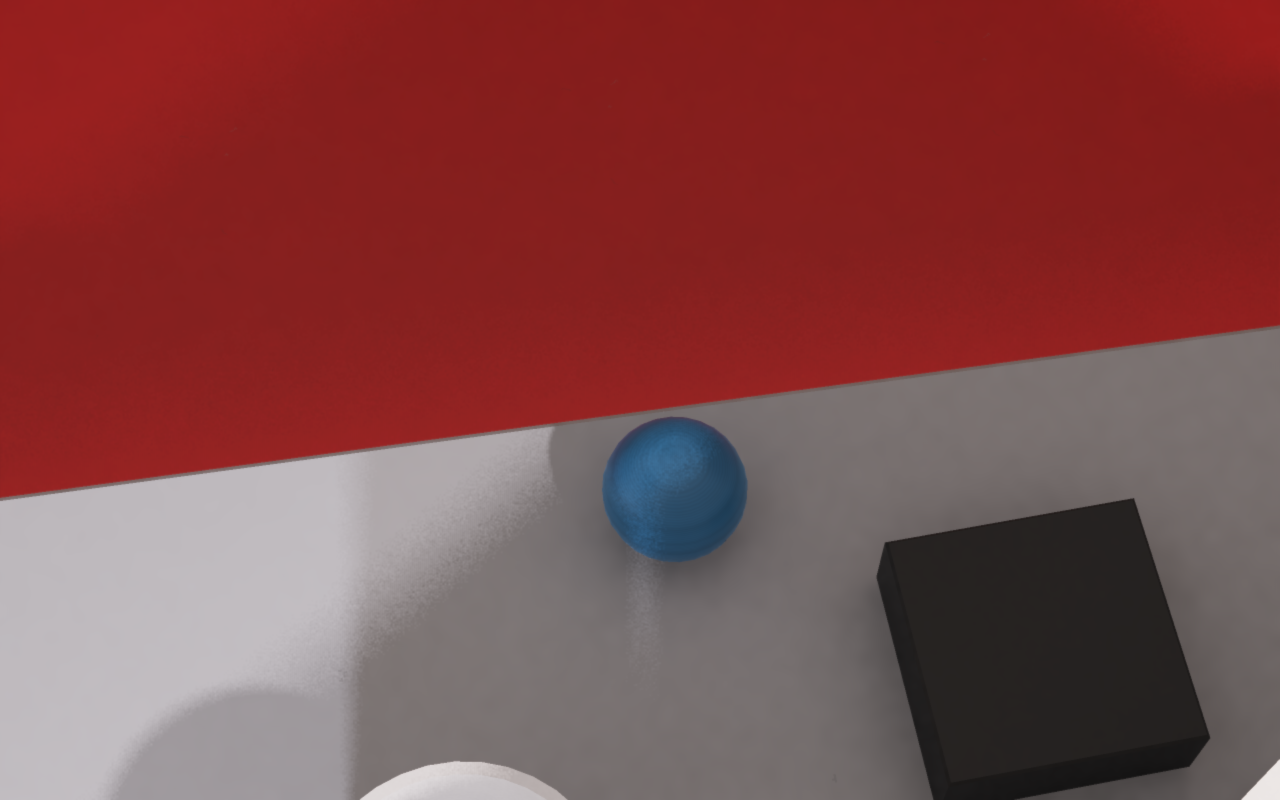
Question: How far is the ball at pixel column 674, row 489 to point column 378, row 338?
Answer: ~78.9 centimeters

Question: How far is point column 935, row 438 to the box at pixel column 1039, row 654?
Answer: ~8.2 centimeters

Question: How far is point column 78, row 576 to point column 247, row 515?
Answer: ~4.9 centimeters

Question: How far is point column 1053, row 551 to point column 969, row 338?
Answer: ~77.2 centimeters

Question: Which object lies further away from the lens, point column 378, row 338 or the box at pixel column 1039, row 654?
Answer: point column 378, row 338

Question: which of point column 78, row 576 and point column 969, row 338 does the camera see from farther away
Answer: point column 969, row 338

